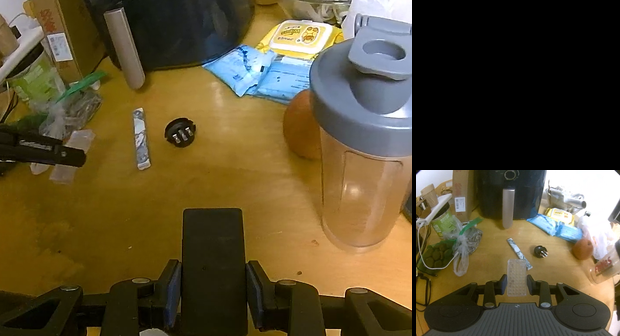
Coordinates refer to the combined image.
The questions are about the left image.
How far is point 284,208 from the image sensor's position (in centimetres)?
32.3

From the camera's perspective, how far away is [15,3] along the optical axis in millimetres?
933

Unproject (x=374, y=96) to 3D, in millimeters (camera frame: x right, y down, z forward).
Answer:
(80, -36, 139)

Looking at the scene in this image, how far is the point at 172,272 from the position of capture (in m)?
0.120

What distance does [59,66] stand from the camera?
21.94 inches

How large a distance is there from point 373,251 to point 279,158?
14.8cm

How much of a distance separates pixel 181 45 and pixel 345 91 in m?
0.385

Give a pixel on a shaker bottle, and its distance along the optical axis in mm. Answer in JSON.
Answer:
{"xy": [375, 149], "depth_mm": 156}

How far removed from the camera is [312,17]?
438 mm

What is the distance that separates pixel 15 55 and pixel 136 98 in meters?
0.249

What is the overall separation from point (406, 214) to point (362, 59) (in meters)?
0.216

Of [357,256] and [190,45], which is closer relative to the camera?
[357,256]

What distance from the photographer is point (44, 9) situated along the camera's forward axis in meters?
0.465

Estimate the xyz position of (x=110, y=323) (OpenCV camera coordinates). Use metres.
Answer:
(-0.023, 0.036, 0.069)

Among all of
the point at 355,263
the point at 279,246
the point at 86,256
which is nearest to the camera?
the point at 355,263

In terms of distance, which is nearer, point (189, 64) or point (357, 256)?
point (357, 256)

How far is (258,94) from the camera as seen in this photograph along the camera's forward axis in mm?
422

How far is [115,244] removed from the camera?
13.74 inches

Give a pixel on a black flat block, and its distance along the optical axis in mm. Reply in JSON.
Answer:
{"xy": [214, 271], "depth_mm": 131}
